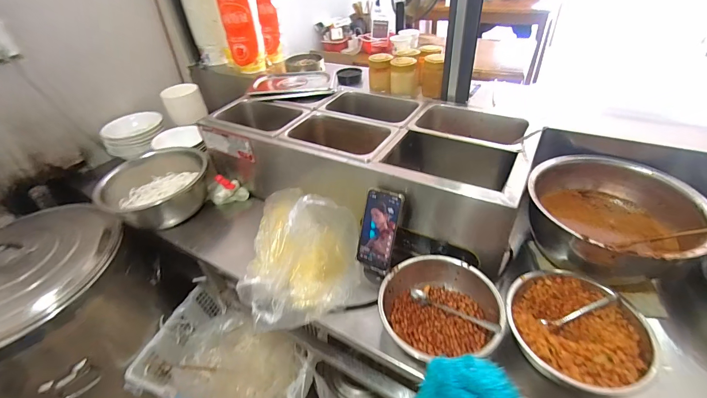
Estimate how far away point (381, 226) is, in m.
0.683
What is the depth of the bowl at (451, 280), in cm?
63.8
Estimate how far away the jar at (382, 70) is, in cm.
98.7
